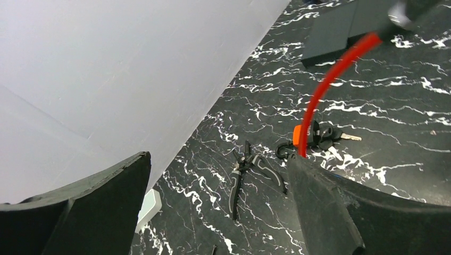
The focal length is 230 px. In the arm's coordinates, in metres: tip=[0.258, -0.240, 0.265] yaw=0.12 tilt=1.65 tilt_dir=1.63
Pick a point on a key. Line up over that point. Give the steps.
Key: at (326, 144)
Going straight down, the gripper lands: below the image
Error right in the image ≈ 0.034 m
Error up in the image ≈ 0.166 m
Image right, in the arm's axes = (cos(yaw), sin(yaw)) = (cos(0.12), sin(0.12)) = (0.993, 0.120)
Image up, in the arm's axes = (-sin(yaw), cos(yaw)) = (-0.120, 0.993)
Move = error right * image right + error up * image up = 0.034 * (0.993, 0.120) + 0.166 * (-0.120, 0.993) = (0.014, 0.169) m
Goal = tip + move = (0.258, -0.240) + (0.014, 0.169) = (0.272, -0.071) m
Length of the move = sqrt(0.014^2 + 0.169^2) = 0.170 m
Lined up already (within 0.02 m)? 0.170 >= 0.02, so no
